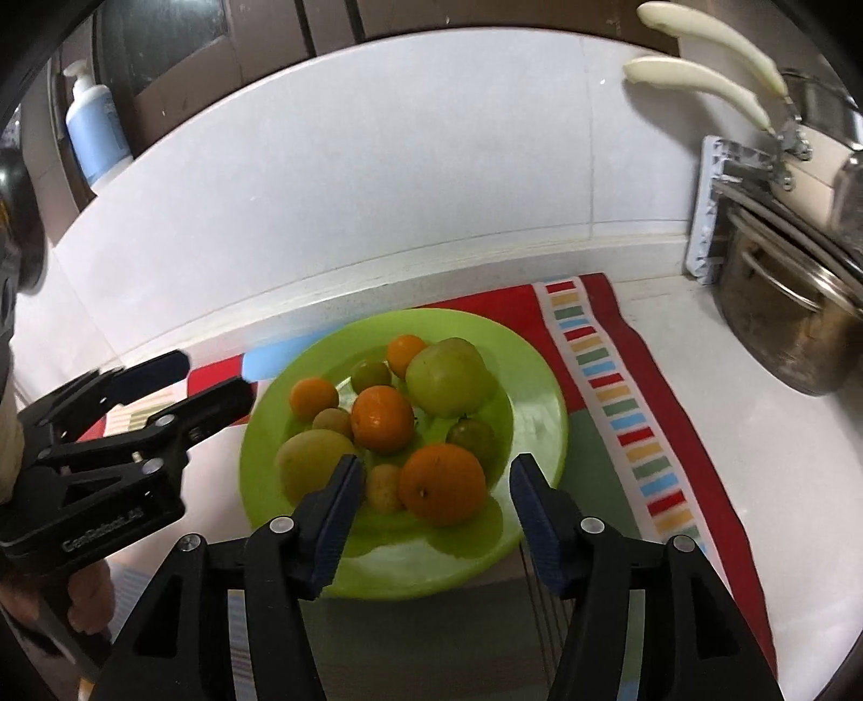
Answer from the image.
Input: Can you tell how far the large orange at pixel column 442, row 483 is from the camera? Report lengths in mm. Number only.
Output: 144
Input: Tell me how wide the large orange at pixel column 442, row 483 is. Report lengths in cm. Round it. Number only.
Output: 4
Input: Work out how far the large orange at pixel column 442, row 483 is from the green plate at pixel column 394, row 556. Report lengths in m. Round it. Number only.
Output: 0.05
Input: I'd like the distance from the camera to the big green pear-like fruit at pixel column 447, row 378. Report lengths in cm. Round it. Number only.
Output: 19
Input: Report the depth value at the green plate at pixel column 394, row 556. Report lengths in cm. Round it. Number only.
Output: 15
